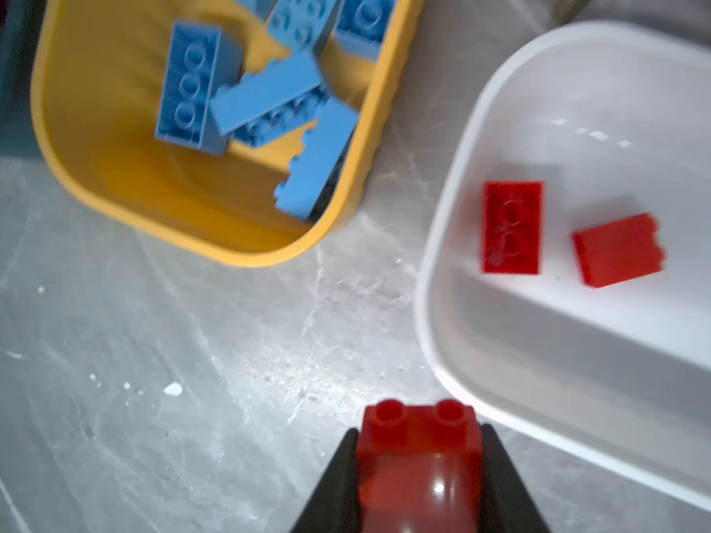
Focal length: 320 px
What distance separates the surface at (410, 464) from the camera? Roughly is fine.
around 0.07m
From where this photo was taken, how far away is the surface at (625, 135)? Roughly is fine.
around 0.16m
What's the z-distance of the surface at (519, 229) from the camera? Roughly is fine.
around 0.16m
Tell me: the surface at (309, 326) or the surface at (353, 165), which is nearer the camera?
the surface at (353, 165)
